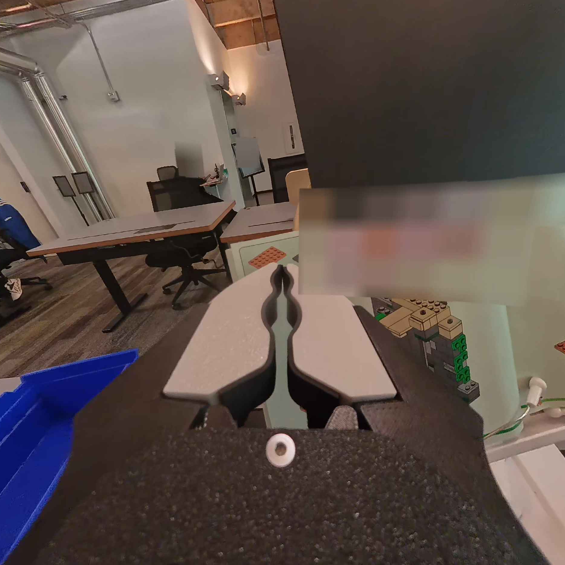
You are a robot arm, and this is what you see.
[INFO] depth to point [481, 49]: 0.169m
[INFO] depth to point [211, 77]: 3.737m
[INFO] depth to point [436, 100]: 0.168m
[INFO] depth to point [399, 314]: 0.165m
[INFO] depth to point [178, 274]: 2.794m
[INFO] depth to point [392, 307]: 0.165m
